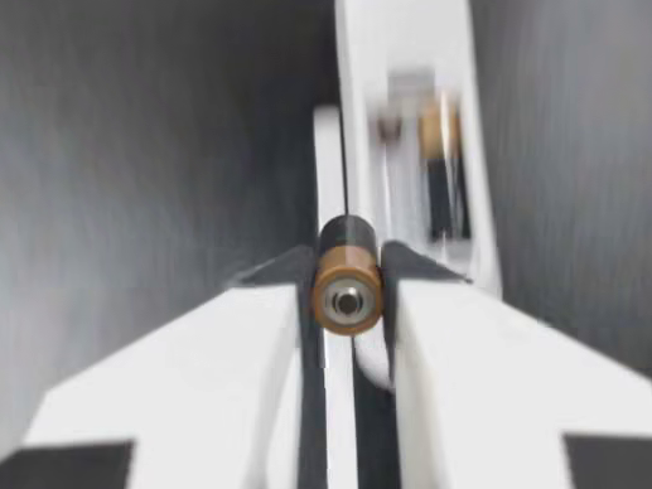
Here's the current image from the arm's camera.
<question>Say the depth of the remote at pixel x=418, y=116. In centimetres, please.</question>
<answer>About 26.6 centimetres</answer>
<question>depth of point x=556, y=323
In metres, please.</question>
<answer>About 0.258 metres</answer>
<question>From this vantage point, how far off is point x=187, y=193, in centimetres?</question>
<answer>About 28.2 centimetres</answer>
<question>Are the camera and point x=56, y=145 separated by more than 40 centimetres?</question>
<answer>No</answer>
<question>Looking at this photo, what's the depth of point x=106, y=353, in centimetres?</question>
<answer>About 26.3 centimetres</answer>
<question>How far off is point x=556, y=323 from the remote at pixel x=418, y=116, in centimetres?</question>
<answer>About 8.1 centimetres</answer>
